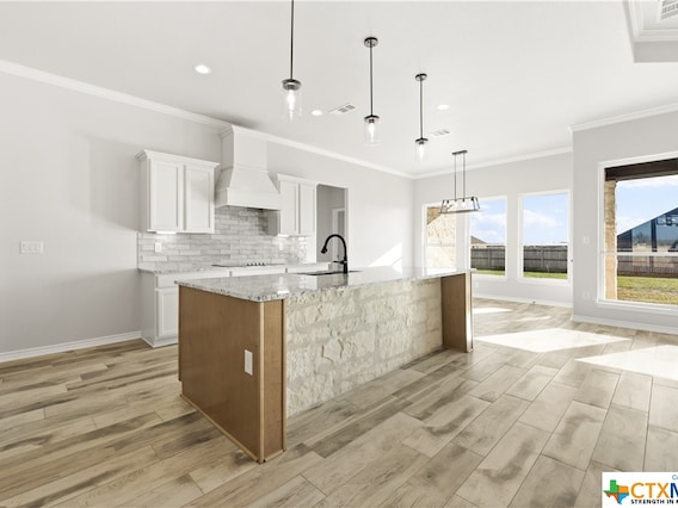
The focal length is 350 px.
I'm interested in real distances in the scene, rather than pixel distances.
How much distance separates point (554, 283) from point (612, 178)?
85.8 inches

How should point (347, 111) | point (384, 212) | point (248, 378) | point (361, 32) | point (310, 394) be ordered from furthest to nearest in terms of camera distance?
1. point (384, 212)
2. point (347, 111)
3. point (361, 32)
4. point (310, 394)
5. point (248, 378)

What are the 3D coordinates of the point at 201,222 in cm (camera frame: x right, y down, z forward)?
(-172, -39, 428)

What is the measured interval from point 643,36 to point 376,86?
2462 millimetres

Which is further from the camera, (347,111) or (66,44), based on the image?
(347,111)

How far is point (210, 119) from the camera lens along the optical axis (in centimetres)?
460

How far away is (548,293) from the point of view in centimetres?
658

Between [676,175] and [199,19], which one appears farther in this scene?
[676,175]

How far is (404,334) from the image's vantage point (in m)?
3.22

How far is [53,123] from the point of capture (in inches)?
137

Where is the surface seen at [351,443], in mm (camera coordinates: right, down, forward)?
(66, 1047, 1934)

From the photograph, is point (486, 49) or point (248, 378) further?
point (486, 49)

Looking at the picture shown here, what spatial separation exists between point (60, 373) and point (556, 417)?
3812 mm

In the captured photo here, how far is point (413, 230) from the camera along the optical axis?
27.8ft

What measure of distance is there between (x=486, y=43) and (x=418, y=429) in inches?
125

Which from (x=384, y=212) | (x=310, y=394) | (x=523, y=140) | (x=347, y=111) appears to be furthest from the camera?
(x=384, y=212)

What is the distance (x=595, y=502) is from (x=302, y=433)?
1391 millimetres

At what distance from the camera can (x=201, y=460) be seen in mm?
1747

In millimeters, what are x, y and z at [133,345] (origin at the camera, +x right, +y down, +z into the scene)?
(-2271, 1005, 3753)

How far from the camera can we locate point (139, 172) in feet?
13.3

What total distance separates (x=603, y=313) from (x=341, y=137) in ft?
14.9

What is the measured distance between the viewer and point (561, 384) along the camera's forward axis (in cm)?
282

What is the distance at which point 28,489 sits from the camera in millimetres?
1512
